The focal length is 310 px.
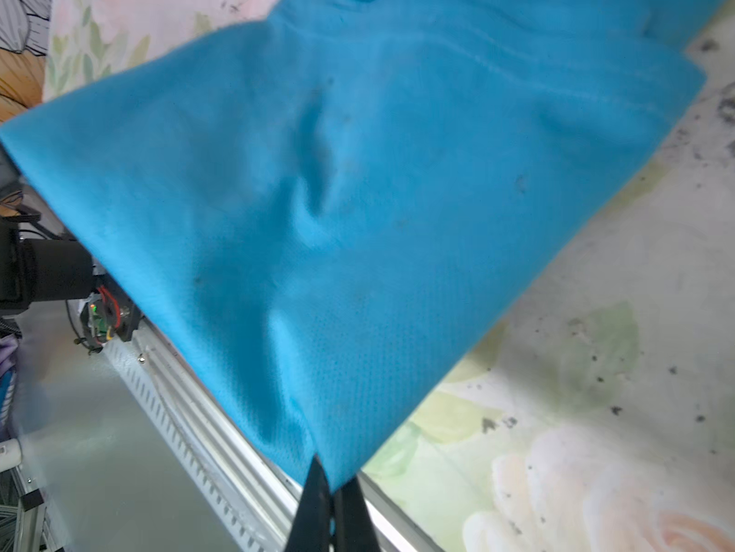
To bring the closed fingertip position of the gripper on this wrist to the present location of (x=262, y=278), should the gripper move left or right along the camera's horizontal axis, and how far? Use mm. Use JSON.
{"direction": "left", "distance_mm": 25}

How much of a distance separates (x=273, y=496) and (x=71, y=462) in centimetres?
42.1

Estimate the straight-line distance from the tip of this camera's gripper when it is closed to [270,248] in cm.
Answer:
7.0

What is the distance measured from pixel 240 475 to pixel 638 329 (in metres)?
0.271

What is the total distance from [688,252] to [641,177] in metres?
0.031

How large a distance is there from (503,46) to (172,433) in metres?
0.366

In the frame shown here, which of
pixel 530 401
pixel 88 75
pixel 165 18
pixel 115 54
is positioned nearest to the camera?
pixel 530 401

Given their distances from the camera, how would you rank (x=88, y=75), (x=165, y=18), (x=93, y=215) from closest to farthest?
(x=93, y=215) < (x=165, y=18) < (x=88, y=75)

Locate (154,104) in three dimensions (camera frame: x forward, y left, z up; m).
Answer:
(0.114, 0.084, 0.062)

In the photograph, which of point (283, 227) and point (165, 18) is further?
point (165, 18)

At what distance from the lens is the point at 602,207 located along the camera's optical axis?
0.140m

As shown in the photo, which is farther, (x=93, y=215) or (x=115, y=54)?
(x=115, y=54)

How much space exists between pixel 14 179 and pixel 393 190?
0.147 metres

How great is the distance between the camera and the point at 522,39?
13.0 centimetres

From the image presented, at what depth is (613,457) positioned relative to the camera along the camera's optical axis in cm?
13.9

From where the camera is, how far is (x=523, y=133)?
0.418 feet

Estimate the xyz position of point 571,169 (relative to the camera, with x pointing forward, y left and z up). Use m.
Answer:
(0.127, -0.075, 0.037)

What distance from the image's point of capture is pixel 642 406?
13.6 centimetres

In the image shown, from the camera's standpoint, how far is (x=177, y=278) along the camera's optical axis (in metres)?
0.093

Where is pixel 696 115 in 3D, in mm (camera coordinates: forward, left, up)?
(129, -116, 53)

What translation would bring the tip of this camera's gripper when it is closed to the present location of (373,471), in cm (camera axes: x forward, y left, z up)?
(9.6, -1.5, -5.8)

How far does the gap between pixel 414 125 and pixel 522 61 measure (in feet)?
0.150

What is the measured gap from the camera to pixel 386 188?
0.393ft

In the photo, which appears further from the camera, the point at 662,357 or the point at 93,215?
the point at 662,357

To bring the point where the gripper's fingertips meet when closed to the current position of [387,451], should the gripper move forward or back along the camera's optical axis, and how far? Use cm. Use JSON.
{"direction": "forward", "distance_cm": 9.2}

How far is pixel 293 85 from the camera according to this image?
137 mm

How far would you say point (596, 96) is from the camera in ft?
0.417
